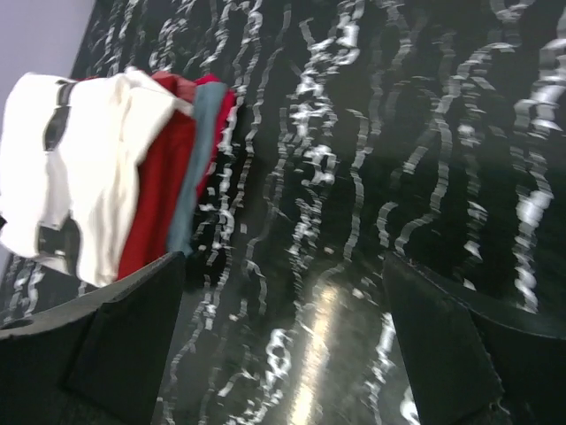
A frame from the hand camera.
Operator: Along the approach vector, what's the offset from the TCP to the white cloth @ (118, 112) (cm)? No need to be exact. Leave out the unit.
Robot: 21
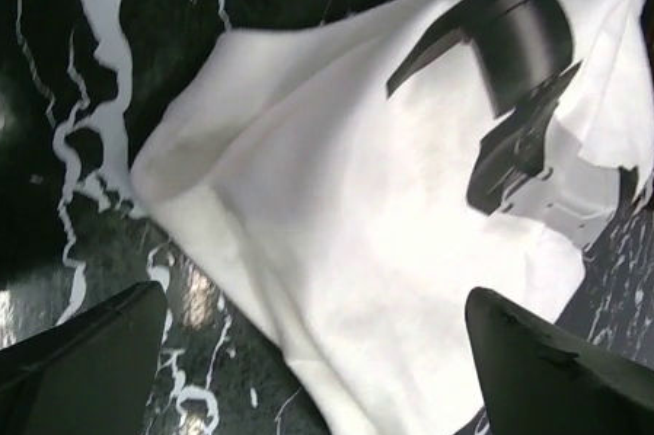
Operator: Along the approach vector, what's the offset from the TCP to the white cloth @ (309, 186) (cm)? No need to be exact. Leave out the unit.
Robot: 3
